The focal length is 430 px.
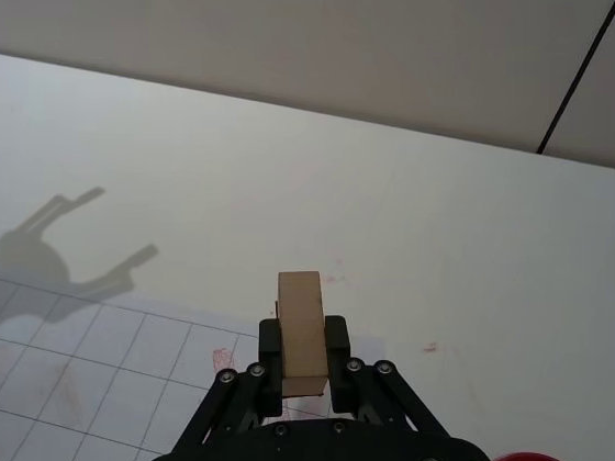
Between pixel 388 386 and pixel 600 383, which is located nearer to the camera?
pixel 388 386

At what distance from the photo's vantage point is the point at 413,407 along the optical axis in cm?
12.8

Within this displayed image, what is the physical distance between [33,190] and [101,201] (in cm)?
6.1

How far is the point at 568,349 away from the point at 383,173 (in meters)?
0.188

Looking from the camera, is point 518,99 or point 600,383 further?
point 518,99

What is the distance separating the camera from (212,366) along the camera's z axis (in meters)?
0.269

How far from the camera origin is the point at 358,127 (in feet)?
1.368

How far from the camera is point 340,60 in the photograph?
1.345 ft

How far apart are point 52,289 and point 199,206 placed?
12.0 cm

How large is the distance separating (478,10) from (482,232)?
181 millimetres

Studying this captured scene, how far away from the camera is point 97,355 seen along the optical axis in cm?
27.3

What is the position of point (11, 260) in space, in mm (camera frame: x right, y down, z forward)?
(-218, 22, 310)

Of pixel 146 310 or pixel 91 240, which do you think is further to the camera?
pixel 91 240

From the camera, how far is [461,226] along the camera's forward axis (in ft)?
1.134

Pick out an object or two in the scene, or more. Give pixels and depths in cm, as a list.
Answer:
- stamp (299, 308): 16.7 cm

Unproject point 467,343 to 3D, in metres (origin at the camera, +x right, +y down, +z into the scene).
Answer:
(0.104, 0.074, 0.287)

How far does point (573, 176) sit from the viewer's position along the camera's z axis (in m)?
0.388

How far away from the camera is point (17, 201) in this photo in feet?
1.115
